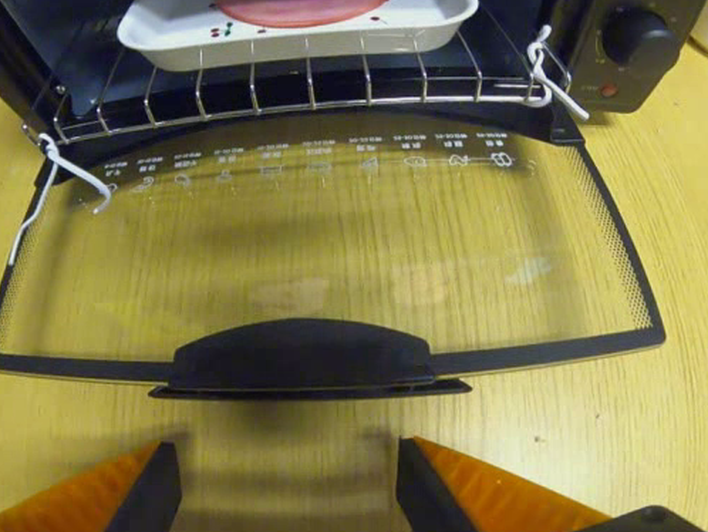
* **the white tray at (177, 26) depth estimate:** 185 millimeters
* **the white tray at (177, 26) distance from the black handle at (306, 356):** 175 millimeters
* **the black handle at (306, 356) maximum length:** 93 millimeters
